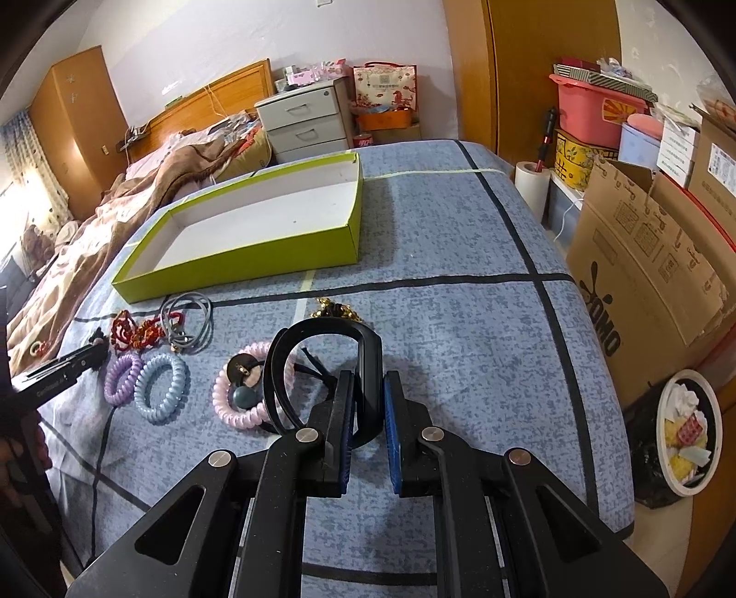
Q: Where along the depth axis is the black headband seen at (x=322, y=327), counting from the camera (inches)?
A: 5 inches
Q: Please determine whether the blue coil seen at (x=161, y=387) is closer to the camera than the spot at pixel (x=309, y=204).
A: yes
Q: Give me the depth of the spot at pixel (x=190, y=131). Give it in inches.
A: 53 inches
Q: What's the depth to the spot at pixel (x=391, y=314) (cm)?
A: 16 centimeters
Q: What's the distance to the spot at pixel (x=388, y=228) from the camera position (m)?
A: 0.22 meters
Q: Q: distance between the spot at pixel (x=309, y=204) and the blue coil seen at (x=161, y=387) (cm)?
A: 22 centimeters
